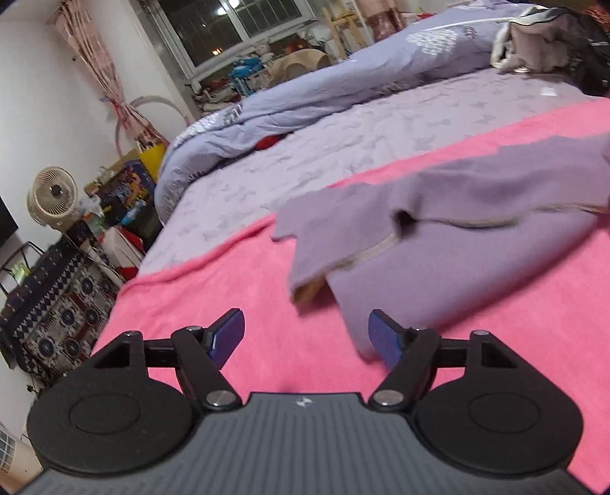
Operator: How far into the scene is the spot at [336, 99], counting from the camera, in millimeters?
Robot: around 807 mm
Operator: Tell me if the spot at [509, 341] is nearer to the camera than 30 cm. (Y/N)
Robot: Y
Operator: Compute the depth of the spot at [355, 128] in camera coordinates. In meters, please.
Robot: around 0.629 m
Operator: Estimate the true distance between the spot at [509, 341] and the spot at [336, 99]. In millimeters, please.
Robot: around 853 mm
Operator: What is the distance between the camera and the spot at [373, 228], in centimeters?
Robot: around 23.3 cm
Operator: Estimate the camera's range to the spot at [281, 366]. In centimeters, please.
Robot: around 20.1 cm
